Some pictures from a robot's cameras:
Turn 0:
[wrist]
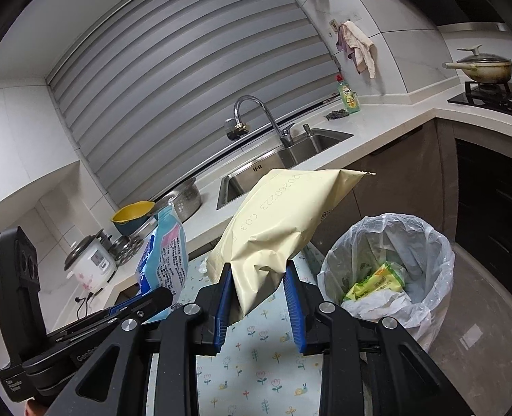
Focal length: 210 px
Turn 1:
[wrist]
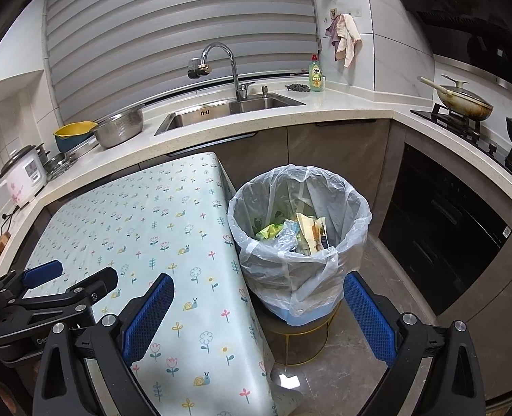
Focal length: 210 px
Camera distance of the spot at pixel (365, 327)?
0.076 metres
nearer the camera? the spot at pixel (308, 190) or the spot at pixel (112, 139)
the spot at pixel (308, 190)
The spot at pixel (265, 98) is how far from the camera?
0.988 metres
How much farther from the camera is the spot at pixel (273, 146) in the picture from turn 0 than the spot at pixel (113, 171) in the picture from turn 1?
0.557 metres
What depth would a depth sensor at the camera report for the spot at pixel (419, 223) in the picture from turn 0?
0.312 metres
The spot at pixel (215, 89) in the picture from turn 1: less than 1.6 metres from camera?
yep
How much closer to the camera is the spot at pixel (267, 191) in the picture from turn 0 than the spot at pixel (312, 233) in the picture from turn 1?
0.237 metres
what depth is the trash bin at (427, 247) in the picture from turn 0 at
0.295 metres
